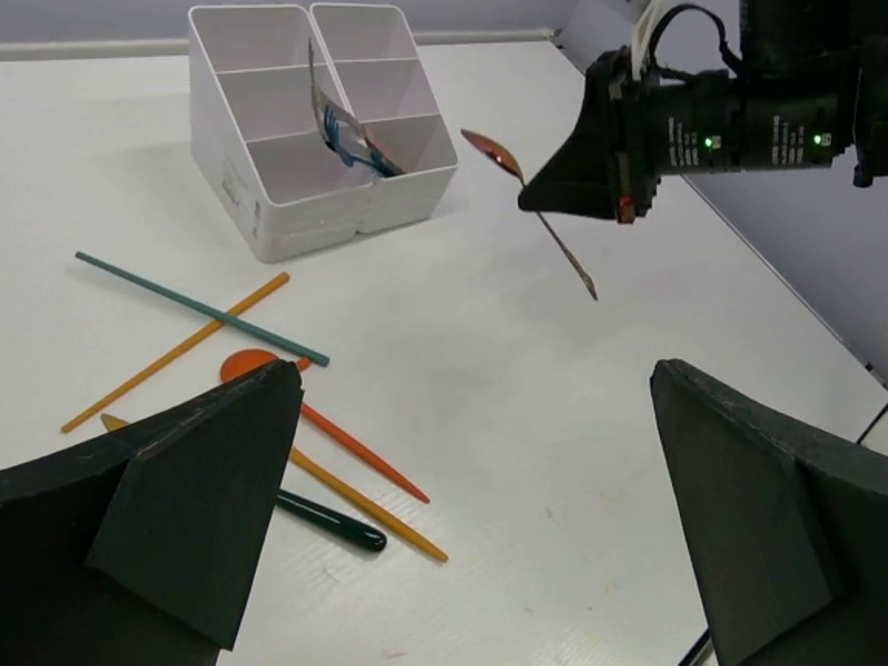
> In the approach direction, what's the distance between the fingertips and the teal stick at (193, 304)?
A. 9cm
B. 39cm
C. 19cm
C
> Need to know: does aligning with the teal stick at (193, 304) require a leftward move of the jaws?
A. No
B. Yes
B
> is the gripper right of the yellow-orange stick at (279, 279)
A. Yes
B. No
A
